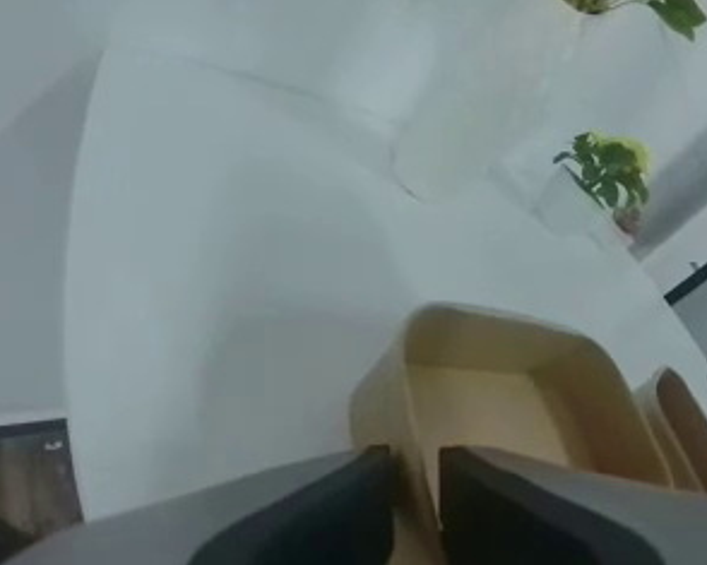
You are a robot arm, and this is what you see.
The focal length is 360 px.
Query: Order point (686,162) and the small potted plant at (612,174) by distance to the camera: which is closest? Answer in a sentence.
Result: From the camera's viewpoint, the closer of point (686,162) and the small potted plant at (612,174) is the small potted plant at (612,174).
